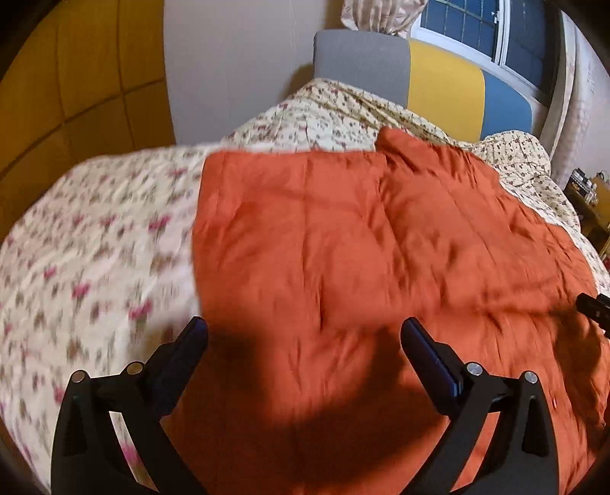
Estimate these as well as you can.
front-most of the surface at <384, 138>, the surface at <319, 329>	surface at <319, 329>
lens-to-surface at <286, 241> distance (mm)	158
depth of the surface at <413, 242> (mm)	173
